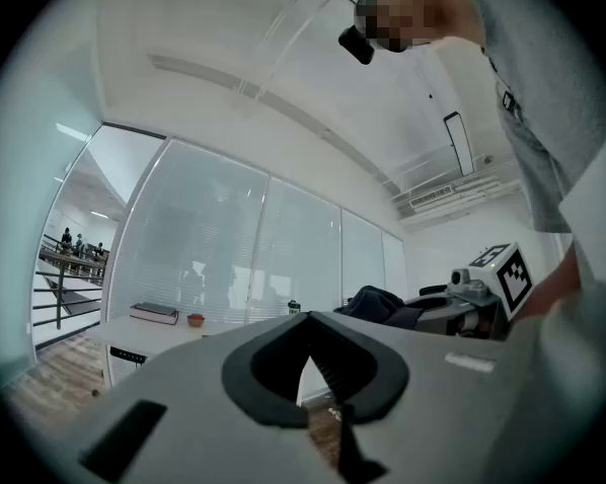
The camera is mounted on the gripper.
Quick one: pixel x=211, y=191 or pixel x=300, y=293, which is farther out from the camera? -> Pixel x=300, y=293
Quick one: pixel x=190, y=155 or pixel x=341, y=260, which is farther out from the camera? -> Pixel x=341, y=260
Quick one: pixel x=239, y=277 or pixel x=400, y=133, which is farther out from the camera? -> Pixel x=400, y=133
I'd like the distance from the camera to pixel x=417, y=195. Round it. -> 2.7 m
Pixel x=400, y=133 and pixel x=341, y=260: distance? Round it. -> 2.2 m
